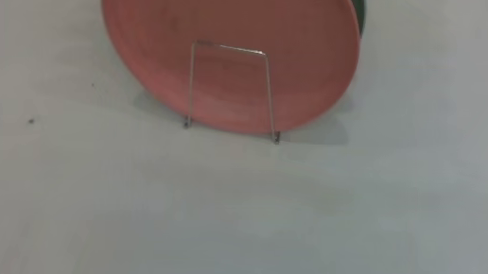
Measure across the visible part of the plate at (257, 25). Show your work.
True size ≈ 20.5 cm
Edges: (122, 60), (357, 60)
Size in pixels = 357 − 122 = 235 px
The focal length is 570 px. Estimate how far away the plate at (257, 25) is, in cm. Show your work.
Depth = focal length × true size / size in pixels = 570 × 20.5 / 235 = 49.7 cm
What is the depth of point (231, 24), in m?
0.484
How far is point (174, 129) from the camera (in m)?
0.529
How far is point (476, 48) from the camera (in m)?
0.608
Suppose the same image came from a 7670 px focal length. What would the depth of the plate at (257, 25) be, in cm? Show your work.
Depth = focal length × true size / size in pixels = 7670 × 20.5 / 235 = 669.1 cm
